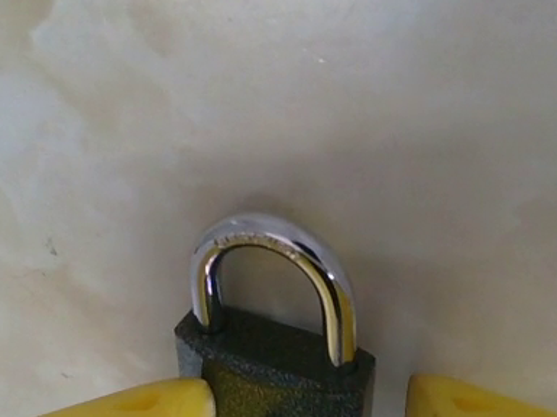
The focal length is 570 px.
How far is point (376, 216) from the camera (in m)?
0.08
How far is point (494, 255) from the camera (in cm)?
8.0
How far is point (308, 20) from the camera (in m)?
0.07
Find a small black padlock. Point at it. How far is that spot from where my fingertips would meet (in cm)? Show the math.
Where the fingertips would meet: pixel (304, 400), depth ~ 9.4 cm
Small black padlock: pixel (291, 387), depth ~ 8.4 cm
Forward = object depth - fingertip depth = 8.4 - 9.4 = -1.0 cm
Right of the fingertips ~ -0.2 cm
Down from the fingertips ~ -0.6 cm
Distance = sqrt(forward**2 + right**2 + down**2) = sqrt((-1.0)**2 + (-0.2)**2 + (-0.6)**2) = 1.2 cm
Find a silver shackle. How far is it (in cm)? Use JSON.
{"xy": [259, 230], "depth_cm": 8.1}
